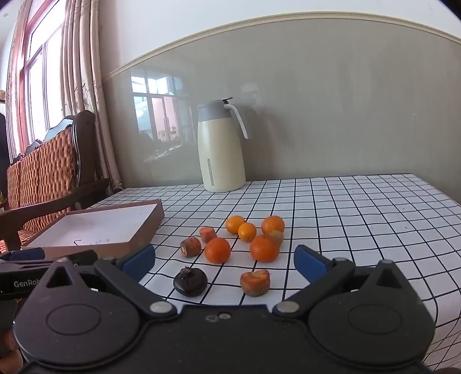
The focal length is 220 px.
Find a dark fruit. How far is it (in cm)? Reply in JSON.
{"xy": [191, 281], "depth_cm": 24.3}
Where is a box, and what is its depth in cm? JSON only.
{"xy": [124, 229], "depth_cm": 46.2}
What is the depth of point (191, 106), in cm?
72.0
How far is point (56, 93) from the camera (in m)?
1.070
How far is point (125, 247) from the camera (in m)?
0.308
